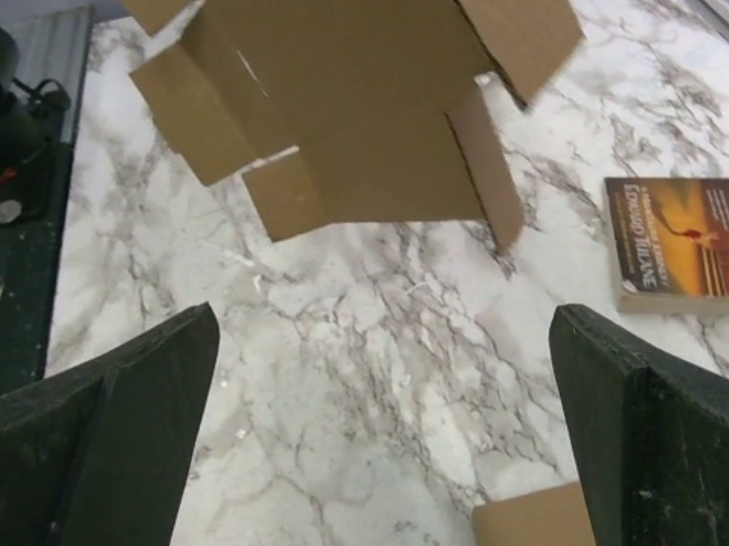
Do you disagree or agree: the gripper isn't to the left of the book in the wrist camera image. disagree
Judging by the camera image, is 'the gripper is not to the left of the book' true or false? false
